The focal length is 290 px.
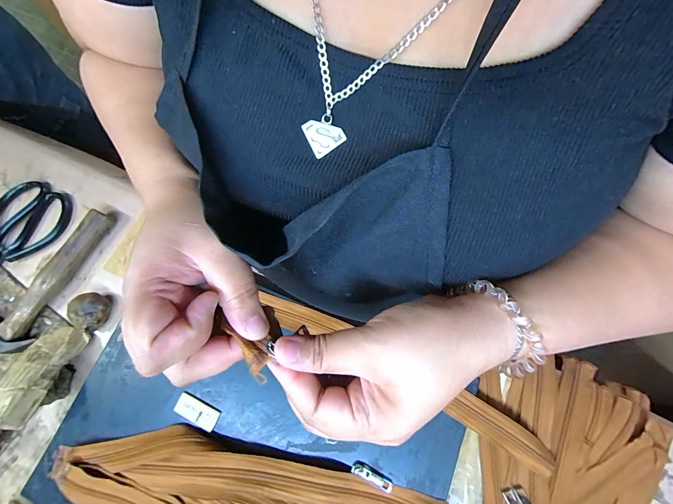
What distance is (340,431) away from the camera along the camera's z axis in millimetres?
159

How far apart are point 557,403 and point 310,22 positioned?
406mm

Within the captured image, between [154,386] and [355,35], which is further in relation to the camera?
[154,386]

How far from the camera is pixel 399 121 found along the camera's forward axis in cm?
14.7

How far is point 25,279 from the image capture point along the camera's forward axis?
39.4 cm

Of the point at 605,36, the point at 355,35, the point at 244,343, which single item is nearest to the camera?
the point at 605,36

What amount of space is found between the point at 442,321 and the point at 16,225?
56.4 centimetres

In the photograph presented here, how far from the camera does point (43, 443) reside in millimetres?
340

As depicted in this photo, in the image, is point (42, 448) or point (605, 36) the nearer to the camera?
point (605, 36)

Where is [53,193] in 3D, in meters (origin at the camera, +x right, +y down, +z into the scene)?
(-0.402, -0.083, 0.418)

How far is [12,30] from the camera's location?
24.22 inches

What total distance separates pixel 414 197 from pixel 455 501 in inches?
13.33

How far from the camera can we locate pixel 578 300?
0.17 meters

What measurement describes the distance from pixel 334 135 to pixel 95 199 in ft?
1.41

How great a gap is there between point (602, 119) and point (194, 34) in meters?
0.20

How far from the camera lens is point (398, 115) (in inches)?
5.78

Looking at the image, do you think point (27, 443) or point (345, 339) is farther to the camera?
point (27, 443)

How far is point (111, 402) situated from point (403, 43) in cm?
43.5

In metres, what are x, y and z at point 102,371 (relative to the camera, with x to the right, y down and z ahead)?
(-0.269, 0.137, 0.339)

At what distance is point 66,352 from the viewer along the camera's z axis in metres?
0.34

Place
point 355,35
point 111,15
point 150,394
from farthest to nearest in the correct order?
point 150,394, point 111,15, point 355,35

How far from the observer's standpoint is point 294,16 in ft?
0.47

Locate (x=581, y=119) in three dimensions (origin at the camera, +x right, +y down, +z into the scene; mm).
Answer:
(101, -55, 122)
